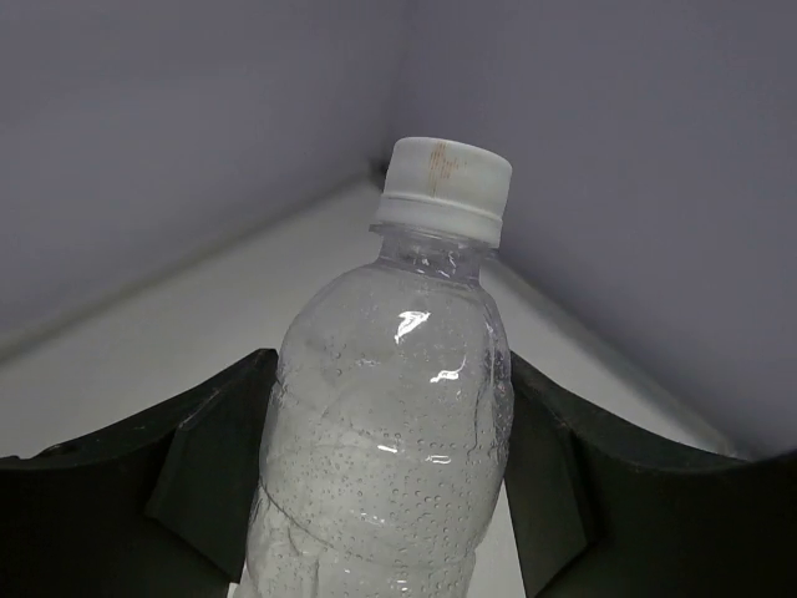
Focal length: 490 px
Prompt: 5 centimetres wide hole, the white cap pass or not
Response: Yes.

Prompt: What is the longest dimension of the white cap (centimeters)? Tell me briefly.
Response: The maximum extent of the white cap is roughly 2.8 centimetres.

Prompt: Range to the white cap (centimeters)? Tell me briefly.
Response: From the lens, the white cap is about 10.5 centimetres away.

